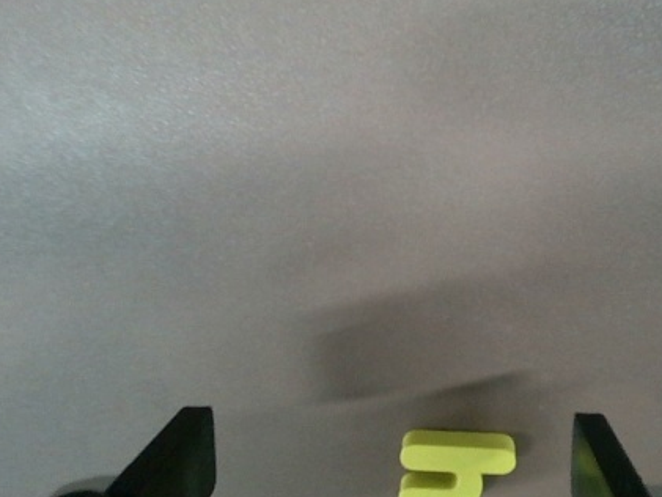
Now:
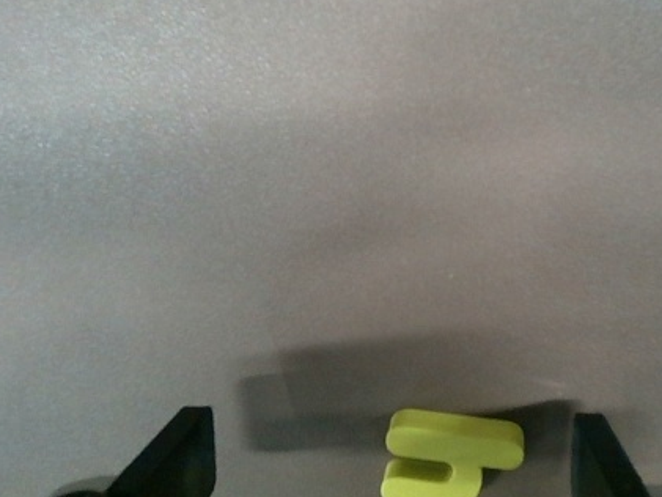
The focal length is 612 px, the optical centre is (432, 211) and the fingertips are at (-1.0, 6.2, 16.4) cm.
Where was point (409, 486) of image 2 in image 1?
[421, 495]
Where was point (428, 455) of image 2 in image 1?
[436, 467]
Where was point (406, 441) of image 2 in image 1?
[417, 457]
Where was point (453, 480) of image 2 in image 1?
[458, 486]
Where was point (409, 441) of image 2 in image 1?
[420, 456]
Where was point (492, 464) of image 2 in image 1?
[491, 471]
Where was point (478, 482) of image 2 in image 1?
[480, 487]
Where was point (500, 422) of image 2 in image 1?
[497, 434]
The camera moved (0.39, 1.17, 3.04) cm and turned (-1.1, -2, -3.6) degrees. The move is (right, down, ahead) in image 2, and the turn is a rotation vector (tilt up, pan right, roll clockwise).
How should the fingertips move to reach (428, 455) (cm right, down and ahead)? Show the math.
In image 1: (436, 467)
Lens distortion: small
Corrected for the turn = (436, 467) rotated by (1.1, 2, 3.6) degrees = (442, 454)
Disparity in x = 442 - 428 = 14 px
Pixels from centre = 442 - 432 = 10 px
Depth = (focal length * move right - pixels from centre * move ahead) / disparity = (612 * 0.39 - 10 * 3.04) / 14 = (238.68 - 30.4) / 14 = 208.28 / 14 = 14.9 cm
Right of the camera = (x - centre x) * depth / focal length = (428 - 432) * 14.9 / 612 = -0.1 cm
Down from the camera = (y - centre y) * depth / focal length = (455 - 211) * 14.9 / 612 = 5.9 cm
Offset = (right, down, depth) - fingertips = (-0.1, 5.9, 14.9) - (-1.0, 6.2, 16.4) = (0.9, -0.3, -1.5) cm
If I closed now, would that point be between the fingertips? yes
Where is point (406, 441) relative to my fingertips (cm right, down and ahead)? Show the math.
In image 1: (417, 457)
Lens distortion: small
Corrected for the turn = (417, 457) rotated by (1.1, 2, 3.6) degrees = (423, 443)
Disparity in x = 423 - 406 = 17 px
Pixels from centre = 423 - 432 = -9 px
Depth = (focal length * move right - pixels from centre * move ahead) / disparity = (612 * 0.39 - (-9) * 3.04) / 17 = (238.68 - (-27.36)) / 17 = 266.04 / 17 = 15.6 cm
Right of the camera = (x - centre x) * depth / focal length = (406 - 432) * 15.6 / 612 = -0.7 cm
Down from the camera = (y - centre y) * depth / focal length = (441 - 211) * 15.6 / 612 = 5.9 cm
Offset = (right, down, depth) - fingertips = (-0.7, 5.9, 15.6) - (-1.0, 6.2, 16.4) = (0.3, -0.3, -0.8) cm
If I closed now, would that point be between the fingertips? yes
